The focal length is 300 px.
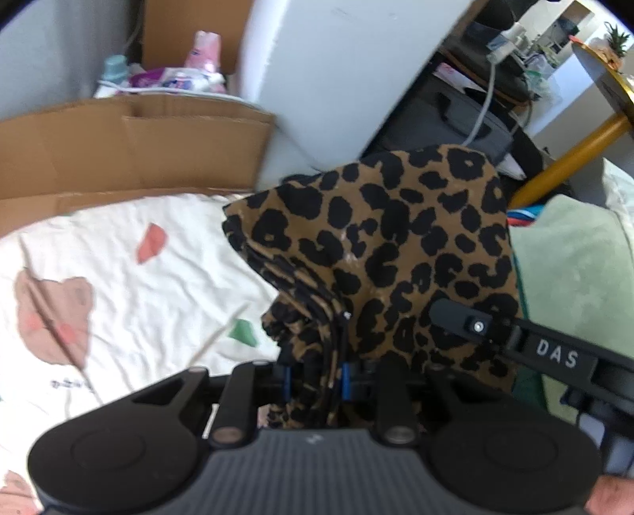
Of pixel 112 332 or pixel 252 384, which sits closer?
pixel 252 384

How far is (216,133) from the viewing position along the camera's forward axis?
42.8cm

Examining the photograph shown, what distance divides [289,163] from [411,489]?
1.959 feet

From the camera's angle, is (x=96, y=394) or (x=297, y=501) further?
(x=96, y=394)

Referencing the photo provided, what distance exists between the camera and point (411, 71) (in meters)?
0.40

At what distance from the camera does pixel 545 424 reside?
0.05m

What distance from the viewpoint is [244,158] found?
1.660 ft

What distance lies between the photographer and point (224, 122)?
1.329 ft

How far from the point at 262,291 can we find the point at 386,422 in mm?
441

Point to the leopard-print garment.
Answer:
(388, 254)

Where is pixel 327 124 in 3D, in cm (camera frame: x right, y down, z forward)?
(2.3, -28.0, 49.8)

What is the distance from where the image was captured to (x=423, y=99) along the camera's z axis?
61.5cm

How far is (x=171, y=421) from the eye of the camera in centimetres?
5.8

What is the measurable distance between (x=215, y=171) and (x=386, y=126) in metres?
0.48

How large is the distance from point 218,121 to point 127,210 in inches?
9.68

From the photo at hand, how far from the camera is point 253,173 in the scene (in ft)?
1.81

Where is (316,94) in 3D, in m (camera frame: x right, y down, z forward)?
(0.001, -0.303, 0.429)

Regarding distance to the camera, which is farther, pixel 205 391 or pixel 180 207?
pixel 180 207
